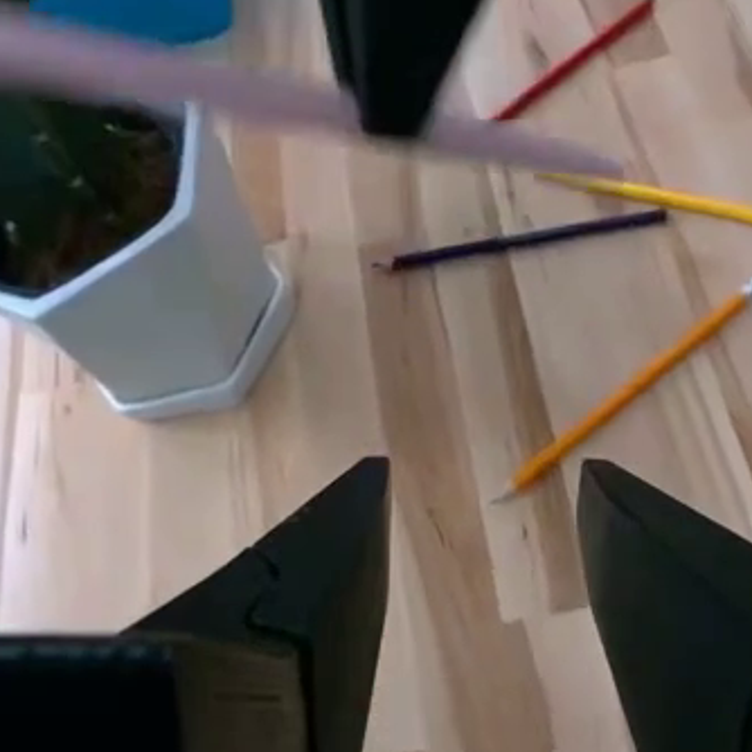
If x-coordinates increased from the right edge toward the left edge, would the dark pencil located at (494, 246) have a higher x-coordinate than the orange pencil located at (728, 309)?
Yes
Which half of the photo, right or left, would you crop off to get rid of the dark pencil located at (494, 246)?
Right
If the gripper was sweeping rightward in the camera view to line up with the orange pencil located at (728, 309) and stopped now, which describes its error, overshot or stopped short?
Stopped short
